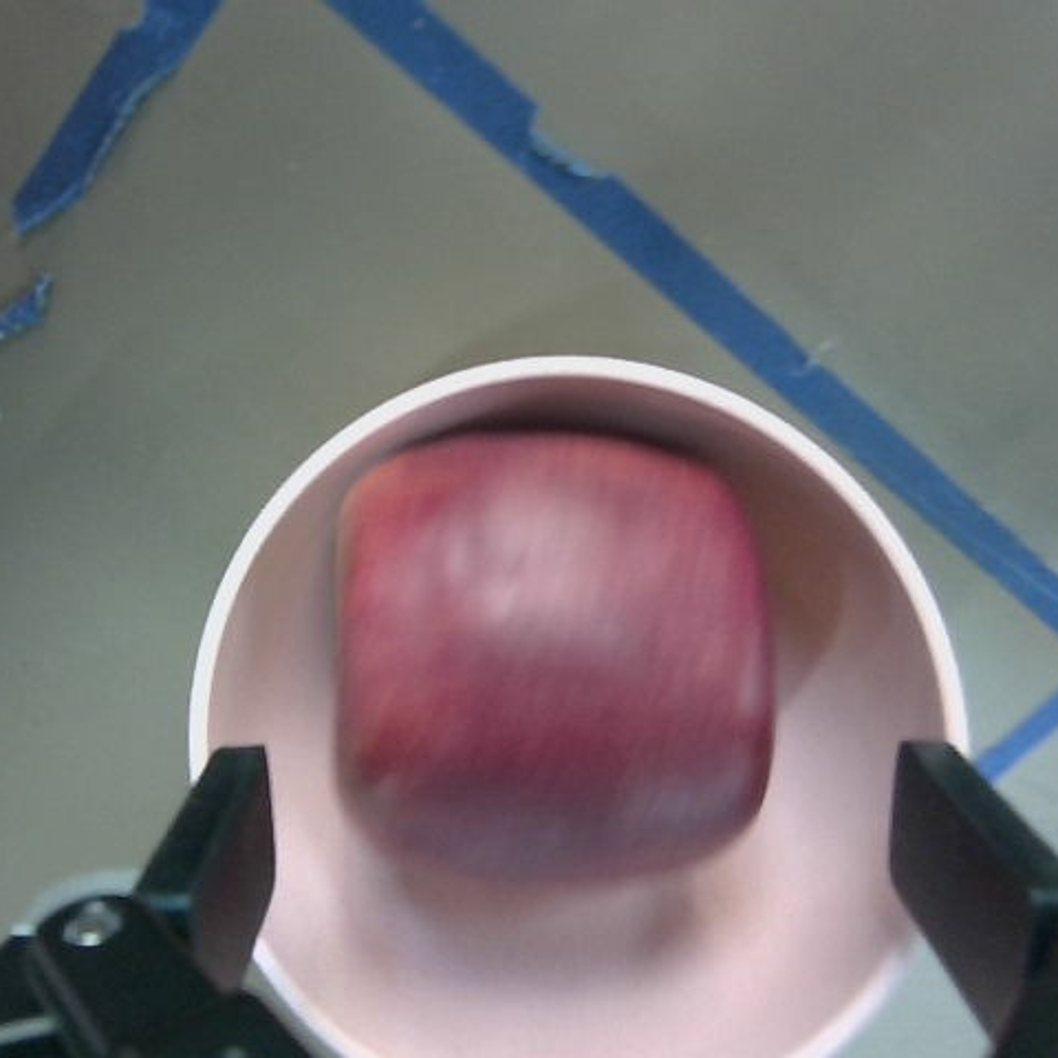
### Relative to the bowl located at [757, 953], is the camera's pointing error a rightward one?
No.

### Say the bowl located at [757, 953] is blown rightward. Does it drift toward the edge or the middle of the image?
The edge.

